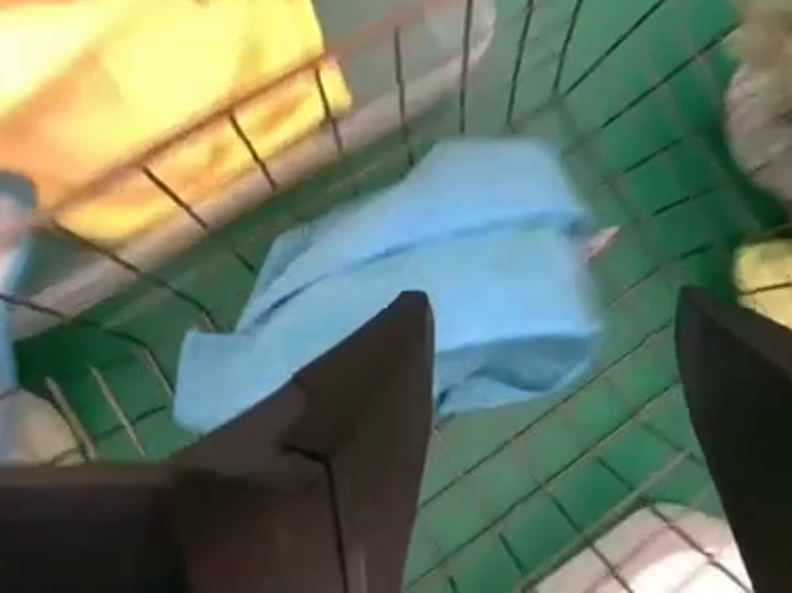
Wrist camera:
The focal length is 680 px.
What's the camera's distance to the blue towel at [468, 235]? Answer in centimeters. Number only.
Answer: 26.8
I'm aiming for the blue towel at [468, 235]: left or right from here?
Answer: left
